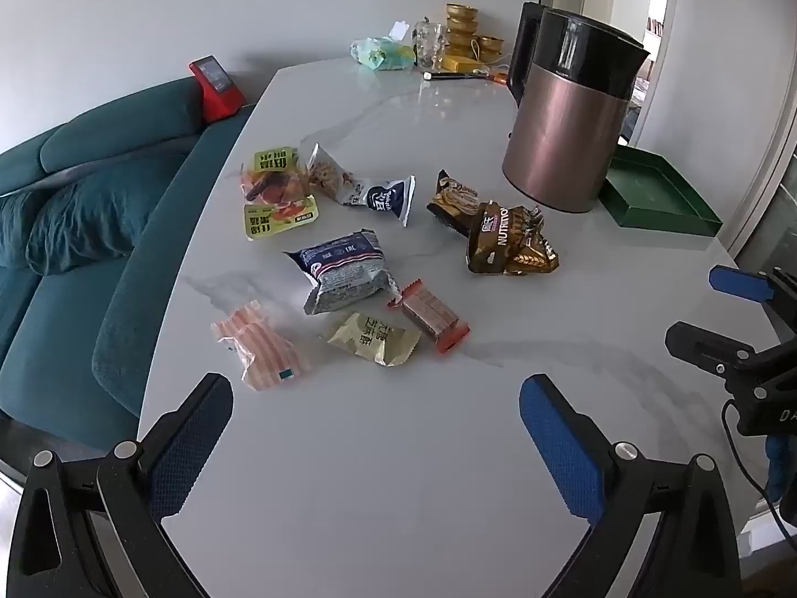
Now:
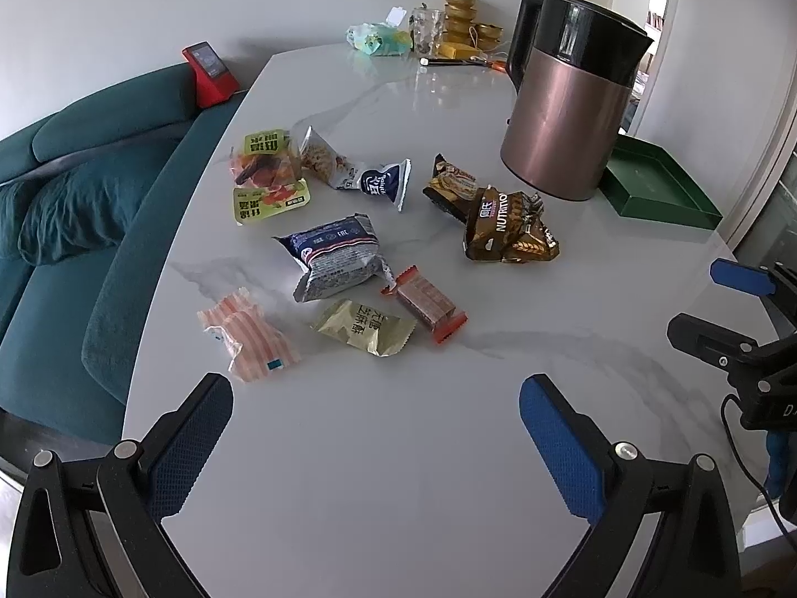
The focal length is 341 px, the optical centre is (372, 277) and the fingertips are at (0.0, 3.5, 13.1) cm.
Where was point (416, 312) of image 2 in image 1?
[420, 323]
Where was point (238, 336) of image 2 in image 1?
[250, 347]
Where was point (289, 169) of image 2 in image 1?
[297, 185]
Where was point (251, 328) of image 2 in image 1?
[263, 339]
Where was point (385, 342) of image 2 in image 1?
[391, 352]
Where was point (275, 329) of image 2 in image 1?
[286, 340]
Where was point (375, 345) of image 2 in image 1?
[382, 356]
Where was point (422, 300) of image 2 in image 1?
[427, 313]
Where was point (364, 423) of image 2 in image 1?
[371, 429]
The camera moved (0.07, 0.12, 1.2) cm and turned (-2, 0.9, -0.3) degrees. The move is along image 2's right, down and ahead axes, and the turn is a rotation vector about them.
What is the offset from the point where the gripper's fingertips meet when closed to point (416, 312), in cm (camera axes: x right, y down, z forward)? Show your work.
Match in image 1: (420, 323)
Lens distortion: small
Without the rotation = (420, 323) rotated by (2, -0.9, 0.3) degrees = (414, 311)
Parallax in x = 414 - 416 = -2 px, too small to triangulate
Depth ≈ 24.6 cm
Right of the camera = (x - centre x) × depth / focal length = (416 - 372) × 24.6 / 341 = 3.2 cm
Down from the camera = (y - centre y) × depth / focal length = (312 - 277) × 24.6 / 341 = 2.5 cm
Offset = (right, down, depth) - fingertips = (3.2, 2.5, 24.6) - (0.0, 3.5, 13.1) = (3.2, -1.0, 11.5) cm
Between the fingers? no
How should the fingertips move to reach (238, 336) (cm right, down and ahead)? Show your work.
Match in image 1: (250, 347)
Lens distortion: small
Without the rotation = (250, 347) rotated by (2, -0.9, 0.3) degrees = (244, 334)
Parallax in x = 244 - 238 = 6 px, too small to triangulate
Depth ≈ 20.8 cm
Right of the camera ≈ -8.7 cm
Down from the camera ≈ 3.8 cm
Offset = (right, down, depth) - fingertips = (-8.7, 3.8, 20.8) - (0.0, 3.5, 13.1) = (-8.7, 0.3, 7.7) cm
Between the fingers? no
